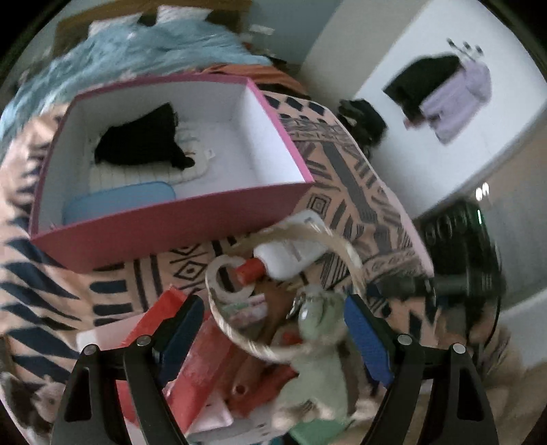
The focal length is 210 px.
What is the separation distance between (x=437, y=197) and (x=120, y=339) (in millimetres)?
1562

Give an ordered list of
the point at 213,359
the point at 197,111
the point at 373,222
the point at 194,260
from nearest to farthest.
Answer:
1. the point at 213,359
2. the point at 194,260
3. the point at 197,111
4. the point at 373,222

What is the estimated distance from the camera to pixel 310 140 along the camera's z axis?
16.53 inches

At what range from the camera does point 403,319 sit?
31.7 centimetres

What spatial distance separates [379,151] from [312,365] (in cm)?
162.3

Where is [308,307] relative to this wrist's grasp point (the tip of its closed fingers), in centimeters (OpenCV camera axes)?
(3.0, 2.5, 4.8)

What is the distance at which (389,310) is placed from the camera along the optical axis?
31.2 cm

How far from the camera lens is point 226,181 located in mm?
289

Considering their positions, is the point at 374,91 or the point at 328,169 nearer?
the point at 328,169

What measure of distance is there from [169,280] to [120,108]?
10.68 inches

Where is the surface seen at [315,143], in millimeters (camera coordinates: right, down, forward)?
(89, -213, 421)

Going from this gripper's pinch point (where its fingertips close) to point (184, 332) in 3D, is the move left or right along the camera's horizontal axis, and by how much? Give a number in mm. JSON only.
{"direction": "left", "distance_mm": 39}

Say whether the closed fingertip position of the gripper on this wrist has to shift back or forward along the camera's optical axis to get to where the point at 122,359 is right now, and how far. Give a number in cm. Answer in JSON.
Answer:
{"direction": "back", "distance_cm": 7.7}

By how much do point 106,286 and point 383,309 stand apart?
0.399 m

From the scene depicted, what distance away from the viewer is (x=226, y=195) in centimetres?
16.8

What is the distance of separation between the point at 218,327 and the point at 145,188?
173mm

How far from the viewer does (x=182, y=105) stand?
0.875 feet

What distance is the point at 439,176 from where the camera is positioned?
3.294 ft

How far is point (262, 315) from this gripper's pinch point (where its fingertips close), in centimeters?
9.4

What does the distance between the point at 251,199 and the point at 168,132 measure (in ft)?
0.525

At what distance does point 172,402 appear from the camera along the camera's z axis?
12.2 centimetres

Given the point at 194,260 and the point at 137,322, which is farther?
the point at 194,260

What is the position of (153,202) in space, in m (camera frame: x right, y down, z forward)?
(-0.135, -0.042, 0.204)

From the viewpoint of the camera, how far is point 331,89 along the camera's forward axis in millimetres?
1501

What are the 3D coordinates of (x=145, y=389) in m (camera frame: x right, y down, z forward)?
(-0.039, 0.045, 0.042)

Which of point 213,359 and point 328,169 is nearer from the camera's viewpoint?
point 213,359

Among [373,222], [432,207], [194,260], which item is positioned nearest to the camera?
[194,260]
